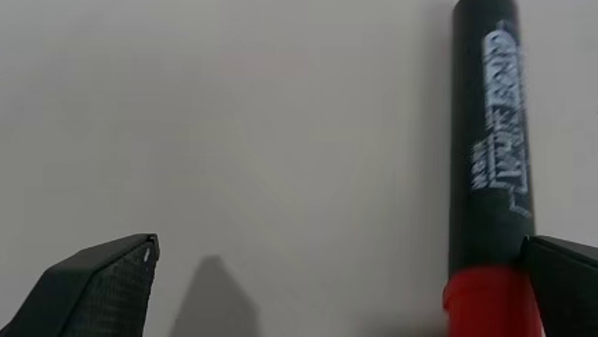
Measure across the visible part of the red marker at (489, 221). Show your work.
Physical size ≈ 1.6 cm
Edge pixels: (450, 224), (533, 219)
Size in pixels = sqrt((533 - 450)^2 + (224 - 219)^2) = 83 px
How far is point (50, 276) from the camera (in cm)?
7.4
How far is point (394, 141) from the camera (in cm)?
13.8
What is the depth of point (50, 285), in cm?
7.2
